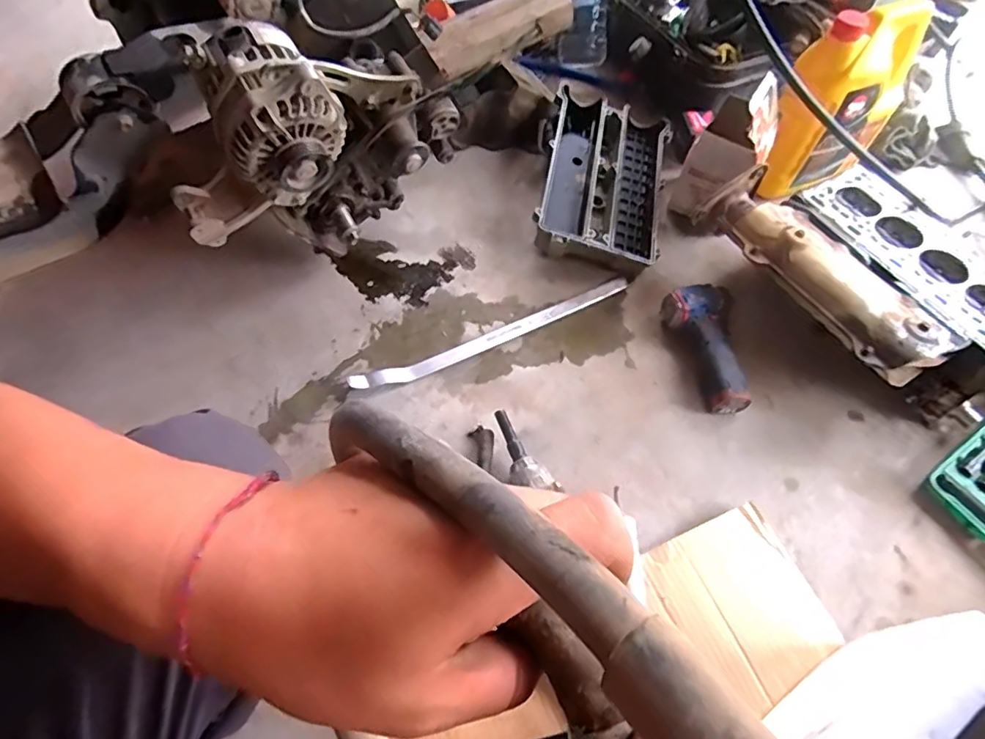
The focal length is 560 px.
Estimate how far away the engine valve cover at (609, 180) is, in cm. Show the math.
Opposite edges: (625, 106), (592, 261)
Real span ≈ 27.8 cm
Span in the image = √((625 - 592)² + (261 - 106)²) = 158 px
Distance = focal length · real span / span in the image = 560 · 27.8 / 158 = 98.5 cm
